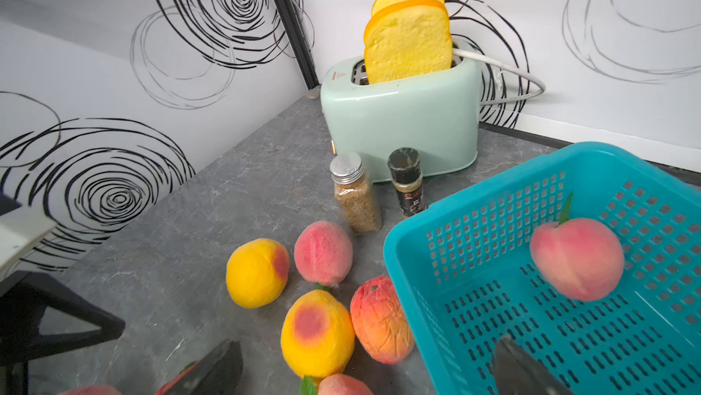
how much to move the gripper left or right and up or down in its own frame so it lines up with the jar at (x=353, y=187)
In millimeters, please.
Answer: 21 millimeters left, then 75 millimeters down
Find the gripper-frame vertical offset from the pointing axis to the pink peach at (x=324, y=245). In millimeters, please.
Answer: 119 millimeters down
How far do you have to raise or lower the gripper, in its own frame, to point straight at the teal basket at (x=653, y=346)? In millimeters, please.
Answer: 152 millimeters down
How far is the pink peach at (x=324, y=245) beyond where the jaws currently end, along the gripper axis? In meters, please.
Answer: about 0.176 meters
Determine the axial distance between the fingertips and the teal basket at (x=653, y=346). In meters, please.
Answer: about 0.088 meters
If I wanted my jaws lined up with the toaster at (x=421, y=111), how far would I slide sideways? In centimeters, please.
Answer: 6.7 centimeters right
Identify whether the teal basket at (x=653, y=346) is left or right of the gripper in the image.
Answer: right
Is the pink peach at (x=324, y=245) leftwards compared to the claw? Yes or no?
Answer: yes
